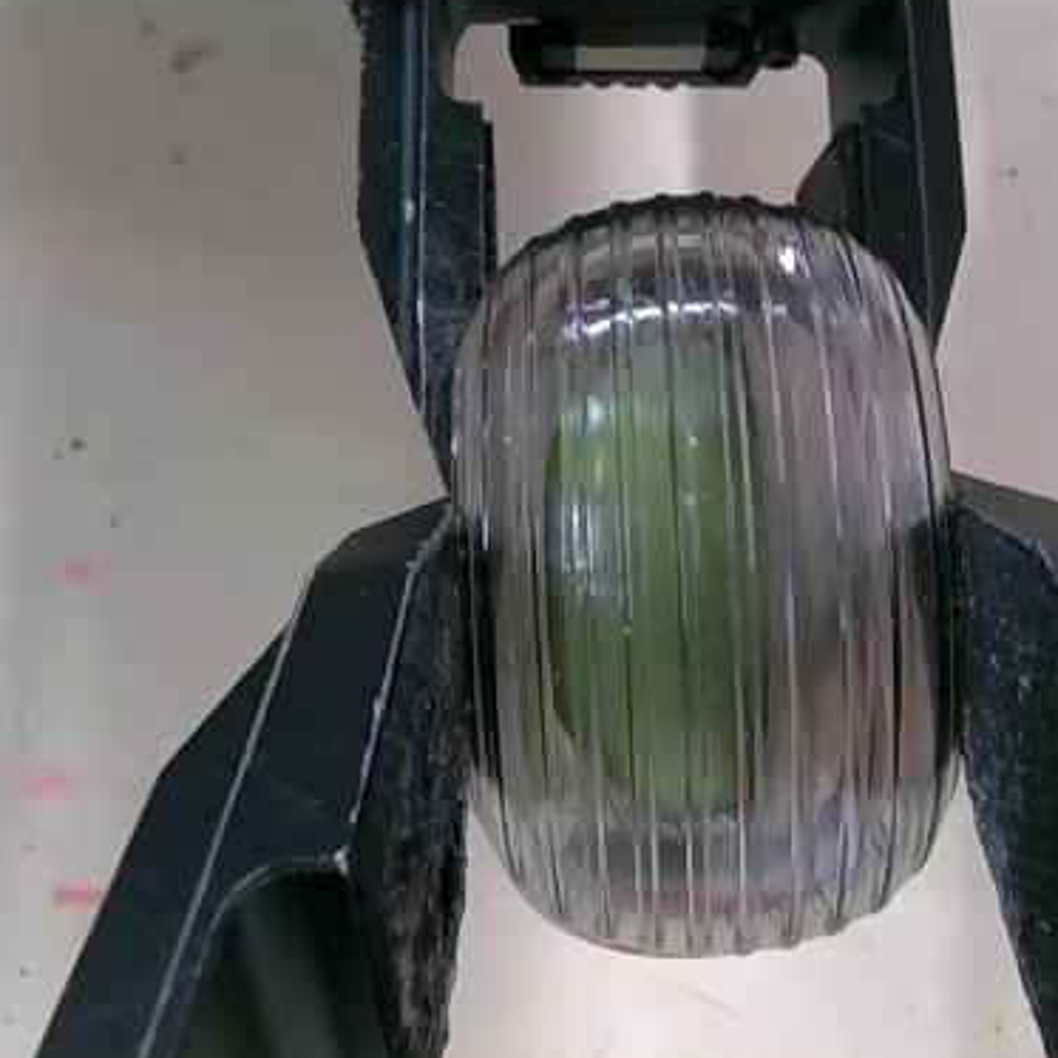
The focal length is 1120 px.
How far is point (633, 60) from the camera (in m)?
0.155
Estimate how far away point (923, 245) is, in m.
0.122
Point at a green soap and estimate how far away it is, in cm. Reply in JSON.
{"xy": [645, 574], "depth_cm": 8.6}
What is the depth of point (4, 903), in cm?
18.0
